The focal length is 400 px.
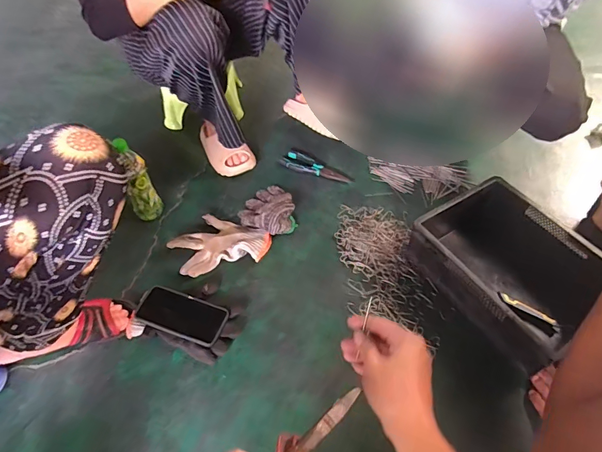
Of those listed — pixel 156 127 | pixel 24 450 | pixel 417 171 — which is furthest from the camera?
pixel 156 127

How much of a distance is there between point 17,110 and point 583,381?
1.642 metres

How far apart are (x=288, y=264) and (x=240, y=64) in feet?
2.515

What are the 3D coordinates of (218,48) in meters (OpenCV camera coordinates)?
(-0.158, -0.338, 0.767)

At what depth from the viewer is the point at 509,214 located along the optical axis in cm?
87.8

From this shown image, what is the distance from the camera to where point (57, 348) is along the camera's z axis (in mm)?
736

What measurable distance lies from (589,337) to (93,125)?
1237 millimetres

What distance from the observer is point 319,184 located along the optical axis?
1.040 meters

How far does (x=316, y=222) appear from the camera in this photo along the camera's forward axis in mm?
947

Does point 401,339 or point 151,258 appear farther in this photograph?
point 151,258

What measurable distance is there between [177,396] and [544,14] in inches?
42.19

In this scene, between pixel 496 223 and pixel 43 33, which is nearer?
pixel 496 223

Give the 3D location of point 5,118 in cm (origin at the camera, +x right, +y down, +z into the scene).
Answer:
(-96.8, -35.2, 131.5)

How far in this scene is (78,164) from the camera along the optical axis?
547mm

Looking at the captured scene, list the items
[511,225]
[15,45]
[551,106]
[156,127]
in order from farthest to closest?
1. [15,45]
2. [156,127]
3. [511,225]
4. [551,106]

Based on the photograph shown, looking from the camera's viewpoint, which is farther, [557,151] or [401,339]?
[557,151]

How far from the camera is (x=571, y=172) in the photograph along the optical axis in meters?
1.047

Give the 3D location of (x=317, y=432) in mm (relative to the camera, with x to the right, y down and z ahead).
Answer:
(12, 143, 280)

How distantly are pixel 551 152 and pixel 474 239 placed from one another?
401 mm

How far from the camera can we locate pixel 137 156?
34.19 inches

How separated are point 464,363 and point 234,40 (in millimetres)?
968

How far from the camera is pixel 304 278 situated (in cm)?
86.4

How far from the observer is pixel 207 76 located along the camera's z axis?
79.3cm
